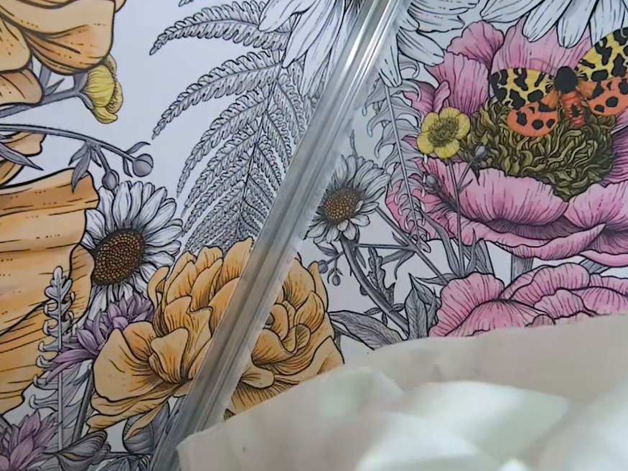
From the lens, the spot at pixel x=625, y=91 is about 489 mm away.
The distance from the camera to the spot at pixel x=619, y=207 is 482 mm.
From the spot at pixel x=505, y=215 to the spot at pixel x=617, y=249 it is 119 mm.
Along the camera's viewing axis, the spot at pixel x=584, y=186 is 499 mm out.
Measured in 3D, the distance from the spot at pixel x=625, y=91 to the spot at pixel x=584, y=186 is 104 mm.
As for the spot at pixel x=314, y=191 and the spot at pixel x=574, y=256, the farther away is the spot at pixel x=314, y=191.
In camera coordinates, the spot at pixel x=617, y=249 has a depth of 479 mm.
